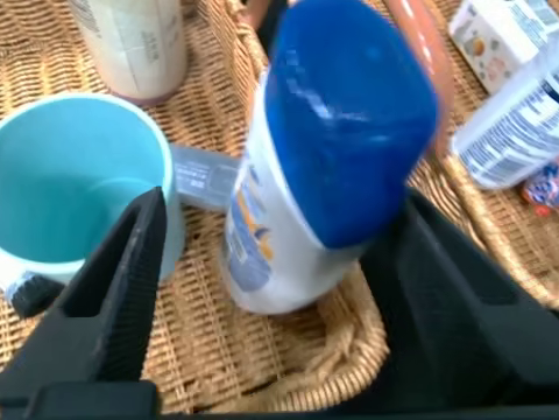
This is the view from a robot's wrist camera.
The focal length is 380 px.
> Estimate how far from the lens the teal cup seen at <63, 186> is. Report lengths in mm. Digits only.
190
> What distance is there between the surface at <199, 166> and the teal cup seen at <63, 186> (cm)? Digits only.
8.0
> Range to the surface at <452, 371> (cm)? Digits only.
8.7
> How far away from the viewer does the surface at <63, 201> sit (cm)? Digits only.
19.4
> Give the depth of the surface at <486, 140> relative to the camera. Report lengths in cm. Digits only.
23.4
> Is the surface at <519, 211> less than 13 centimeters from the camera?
no
